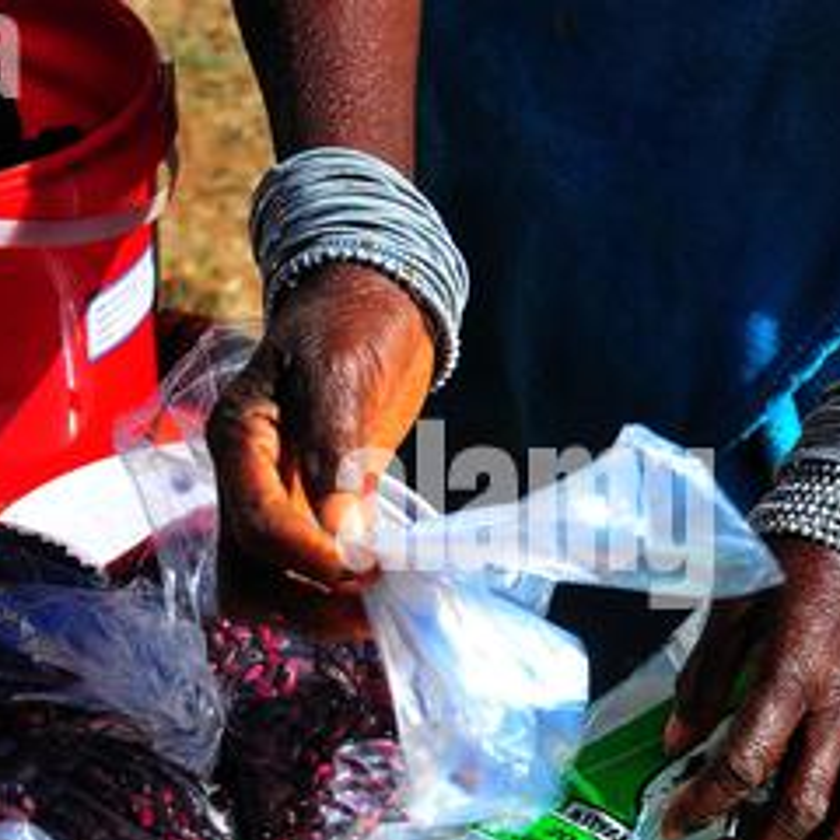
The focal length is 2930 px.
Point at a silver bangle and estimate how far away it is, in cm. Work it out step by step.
Position in the image: (358, 232)
Edges: (264, 180), (467, 299)
Size in pixels = sqrt((467 - 264)^2 + (299 - 180)^2) = 235 px
True size ≈ 7.5 cm
Distance = focal length * true size / size in pixels = 2930 * 7.5 / 235 = 93.5 cm
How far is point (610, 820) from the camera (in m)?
0.93
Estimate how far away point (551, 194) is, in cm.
114.6
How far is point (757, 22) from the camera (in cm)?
105.7
